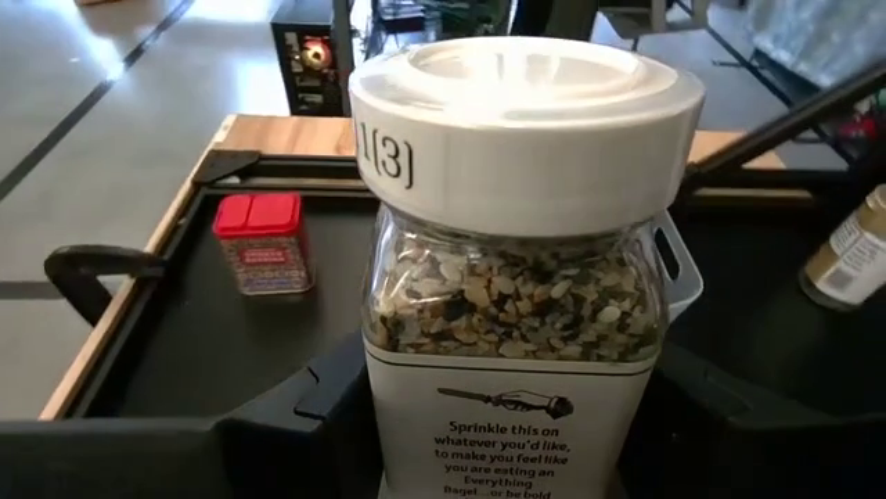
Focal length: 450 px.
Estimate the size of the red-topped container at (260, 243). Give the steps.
Actual span ≈ 9.2 cm
Edges: (254, 193), (268, 293)
Apparent span = sqrt((268 - 254)^2 + (293 - 193)^2) = 101 px
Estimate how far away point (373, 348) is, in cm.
6.6
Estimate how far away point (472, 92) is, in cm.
5.1
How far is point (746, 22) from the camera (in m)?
2.735
